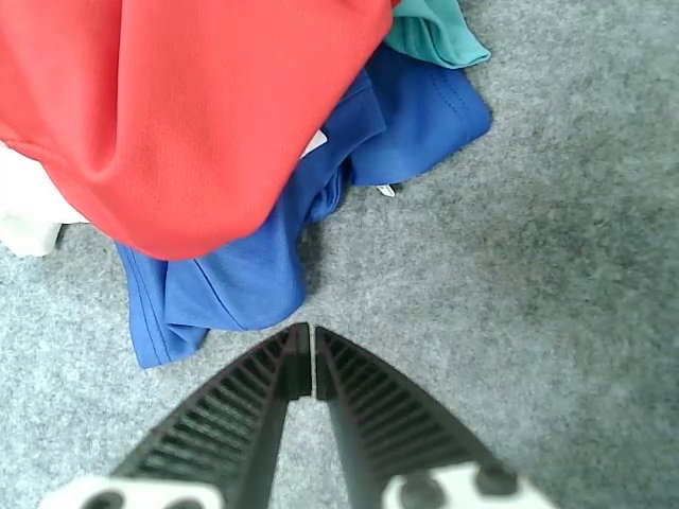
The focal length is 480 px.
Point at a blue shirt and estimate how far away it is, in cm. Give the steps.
Location: (256, 256)
Edge pixels: (130, 334), (468, 82)
Size in the image = √((468 - 130)² + (334 - 82)²) = 422 px
Physical size ≈ 21.6 cm
Distance from the camera = focal length × physical size / size in the image = 480 × 21.6 / 422 = 24.6 cm
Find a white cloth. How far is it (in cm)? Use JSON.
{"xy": [27, 217], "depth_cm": 26.2}
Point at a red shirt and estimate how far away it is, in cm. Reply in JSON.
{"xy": [181, 106], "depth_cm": 13.0}
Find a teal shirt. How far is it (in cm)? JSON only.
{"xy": [435, 32], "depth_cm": 21.1}
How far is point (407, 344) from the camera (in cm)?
23.9
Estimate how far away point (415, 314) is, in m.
0.24
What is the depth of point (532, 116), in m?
0.23
